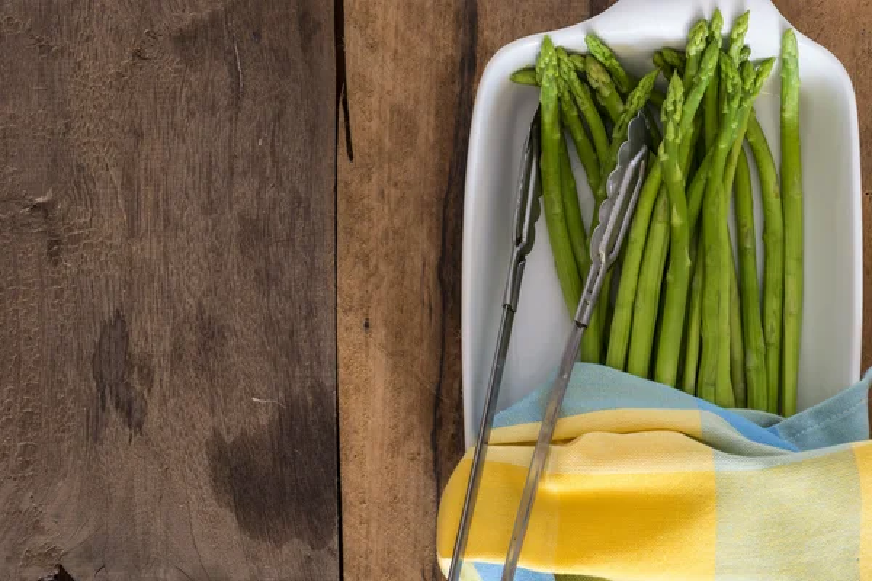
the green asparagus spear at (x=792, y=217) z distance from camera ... 64 centimetres
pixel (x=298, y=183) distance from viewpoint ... 69 centimetres
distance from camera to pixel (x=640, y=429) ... 61 centimetres
